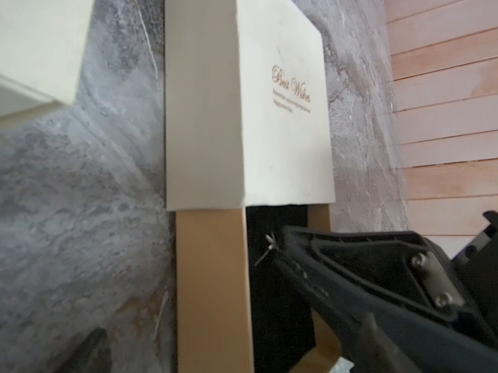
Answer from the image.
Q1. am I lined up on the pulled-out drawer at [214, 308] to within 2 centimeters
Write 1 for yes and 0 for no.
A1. 1

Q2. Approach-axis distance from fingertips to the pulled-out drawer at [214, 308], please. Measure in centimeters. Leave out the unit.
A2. 1.4

